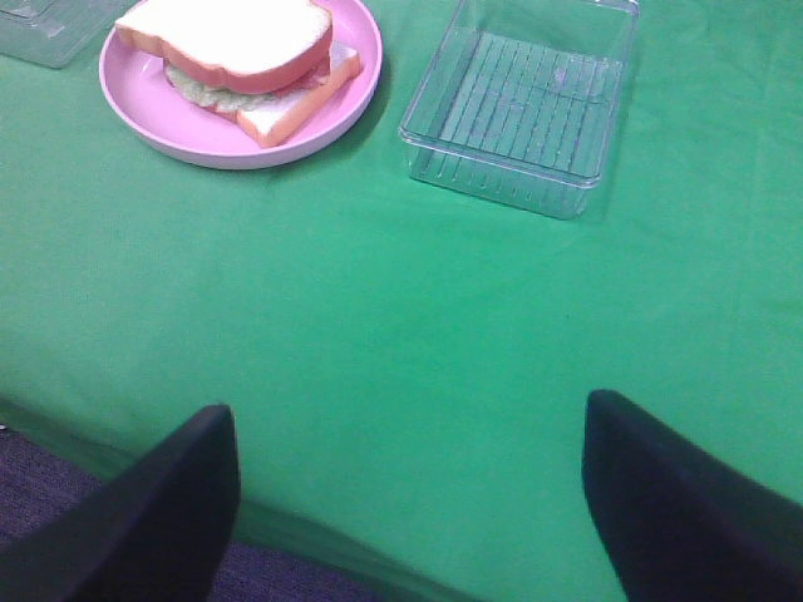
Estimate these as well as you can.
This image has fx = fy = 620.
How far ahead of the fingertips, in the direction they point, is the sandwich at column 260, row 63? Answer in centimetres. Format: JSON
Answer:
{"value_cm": 35.8}
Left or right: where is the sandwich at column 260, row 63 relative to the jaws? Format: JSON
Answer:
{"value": "left"}
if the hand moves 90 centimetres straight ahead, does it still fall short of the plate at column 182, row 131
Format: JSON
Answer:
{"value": false}
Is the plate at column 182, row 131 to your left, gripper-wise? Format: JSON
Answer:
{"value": true}
